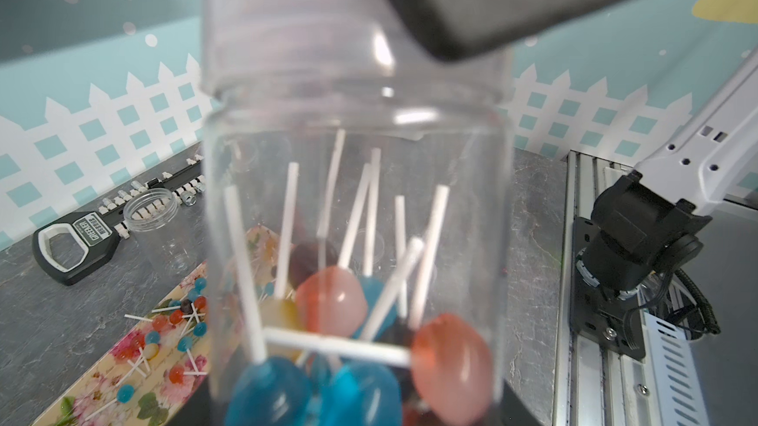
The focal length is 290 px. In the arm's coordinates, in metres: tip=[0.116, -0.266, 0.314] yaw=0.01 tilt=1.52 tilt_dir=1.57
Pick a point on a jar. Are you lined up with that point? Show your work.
Jar: pixel (357, 143)
Where the gripper would land if it went straight down: below the image
Error right in the image ~ -0.008 m
Error up in the image ~ 0.034 m
Image right, in the arm's axes = (cos(yaw), sin(yaw)) = (cos(0.01), sin(0.01)) = (1.000, 0.010)
Image up, in the arm's axes = (-sin(yaw), cos(yaw)) = (-0.010, 1.000)
Move = error right * image right + error up * image up = -0.008 * (1.000, 0.010) + 0.034 * (-0.010, 1.000) = (-0.008, 0.034) m
New position = tip + move = (0.116, -0.266) + (-0.008, 0.034) = (0.108, -0.232) m
Distance to move = sqrt((-0.008)**2 + 0.034**2) = 0.035 m
Lined up (within 0.02 m)? 0.035 >= 0.02, so no
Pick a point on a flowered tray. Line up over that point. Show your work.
Flowered tray: pixel (134, 419)
Where the gripper would land if it went straight down: below the image
Error right in the image ~ -0.159 m
Error up in the image ~ 0.077 m
Image right, in the arm's axes = (cos(yaw), sin(yaw)) = (cos(0.01), sin(0.01)) = (1.000, 0.010)
Image up, in the arm's axes = (-sin(yaw), cos(yaw)) = (-0.010, 1.000)
Move = error right * image right + error up * image up = -0.159 * (1.000, 0.010) + 0.077 * (-0.010, 1.000) = (-0.160, 0.075) m
New position = tip + move = (0.116, -0.266) + (-0.160, 0.075) = (-0.044, -0.191) m
Distance to move = sqrt((-0.160)**2 + 0.075**2) = 0.177 m
Lined up before moving (within 0.02 m)? 0.177 >= 0.02, so no
